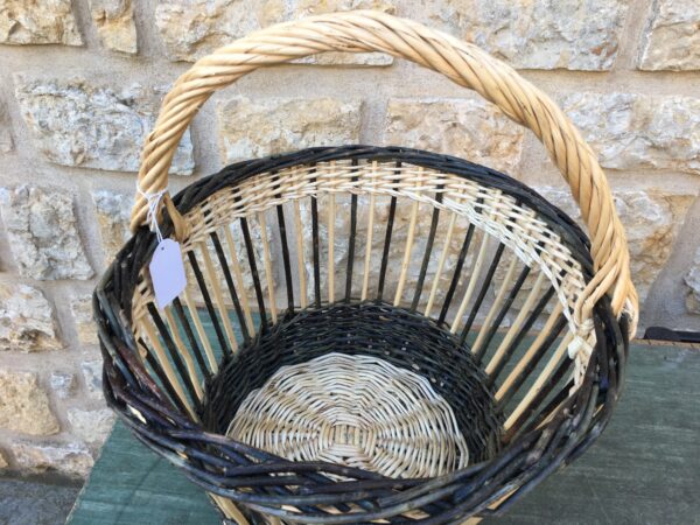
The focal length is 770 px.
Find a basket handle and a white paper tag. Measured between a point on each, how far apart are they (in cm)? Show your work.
Basket handle: pixel (428, 56), depth: about 49.6 cm
White paper tag: pixel (167, 272), depth: about 56.8 cm
Gap in the image plane: about 23.3 cm
Depth gap = 56.8 - 49.6 = 7.2 cm
Total distance = sqrt(gap in the image plane^2 + depth gap^2) = sqrt(23.3^2 + 7.2^2) = 24.4 cm
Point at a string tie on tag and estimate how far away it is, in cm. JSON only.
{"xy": [153, 209], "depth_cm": 55.4}
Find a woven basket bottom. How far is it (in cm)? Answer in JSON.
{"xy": [358, 393], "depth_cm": 71.9}
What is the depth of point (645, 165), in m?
0.74
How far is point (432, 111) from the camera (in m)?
0.72
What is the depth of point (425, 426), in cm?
68.8
